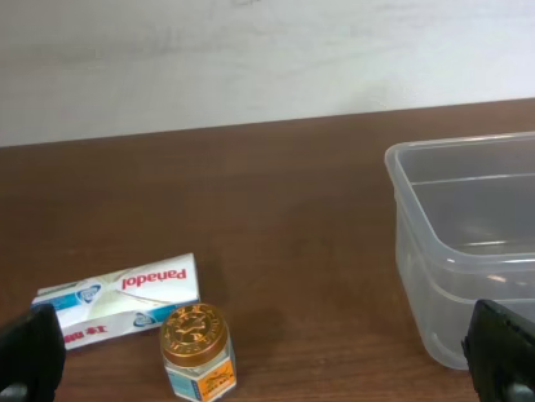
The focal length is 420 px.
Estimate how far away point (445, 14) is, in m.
0.555
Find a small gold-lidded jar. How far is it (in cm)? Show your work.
Location: (197, 349)
Edges: (164, 363), (230, 346)
Size in pixels = sqrt((230 - 164)^2 + (363 - 346)^2) = 68 px
Real size ≈ 3.9 cm
Depth = focal length * real size / size in pixels = 420 * 3.9 / 68 = 24.1 cm
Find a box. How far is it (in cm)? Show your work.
Location: (116, 304)
Edges: (111, 273), (126, 334)
Size in pixels = sqrt((126 - 111)^2 + (334 - 273)^2) = 63 px
Real size ≈ 4.5 cm
Depth = focal length * real size / size in pixels = 420 * 4.5 / 63 = 30.0 cm
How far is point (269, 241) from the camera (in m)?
0.389
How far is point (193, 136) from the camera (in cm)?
61.1
